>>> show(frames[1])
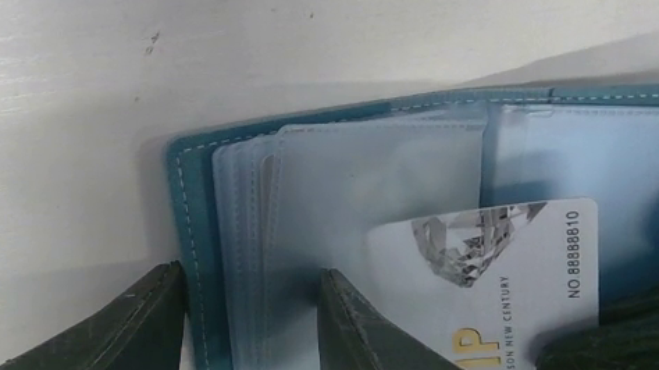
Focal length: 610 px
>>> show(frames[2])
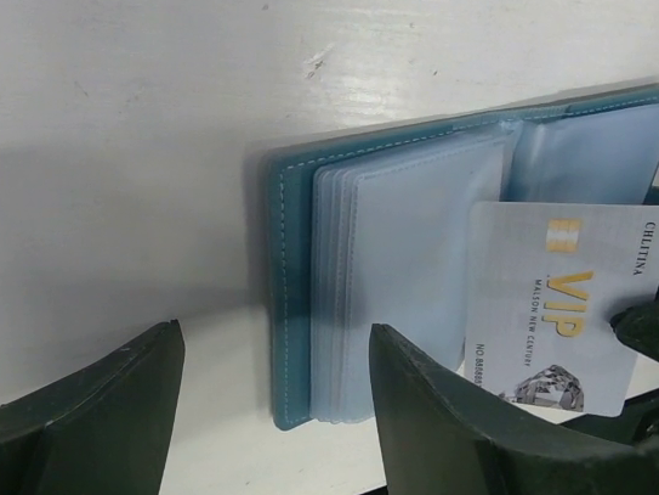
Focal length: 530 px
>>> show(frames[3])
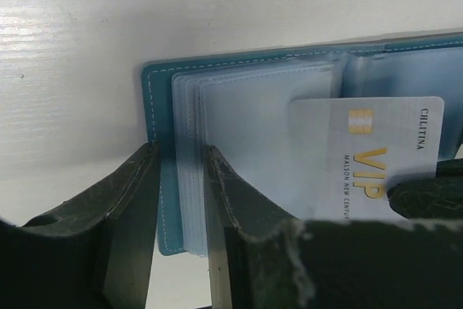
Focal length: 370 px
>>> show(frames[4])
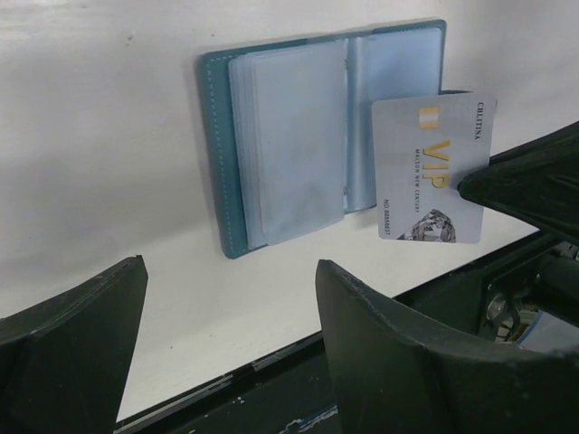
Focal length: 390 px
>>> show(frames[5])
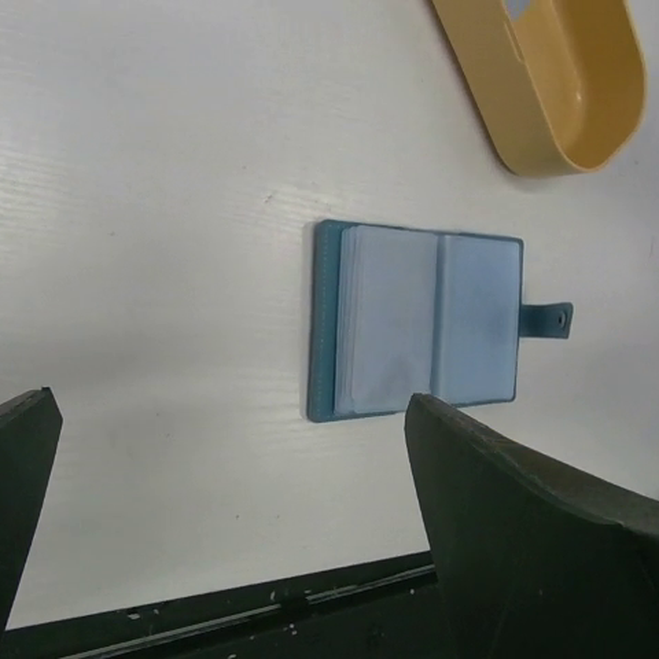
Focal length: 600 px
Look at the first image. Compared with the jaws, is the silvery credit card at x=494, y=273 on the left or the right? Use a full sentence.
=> To grasp the silvery credit card at x=494, y=273, the jaws have to slide right.
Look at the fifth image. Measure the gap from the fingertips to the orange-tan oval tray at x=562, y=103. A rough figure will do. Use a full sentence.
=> The orange-tan oval tray at x=562, y=103 is located 0.36 m from the end effector's fingertips.
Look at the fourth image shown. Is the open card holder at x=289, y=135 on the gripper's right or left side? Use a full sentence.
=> The lateral correction needed for the open card holder at x=289, y=135 is to the right.
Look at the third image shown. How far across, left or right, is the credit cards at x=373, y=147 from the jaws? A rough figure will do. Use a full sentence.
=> The horizontal offset in the image from the tool tip to the credit cards at x=373, y=147 is 0.08 m to the right.
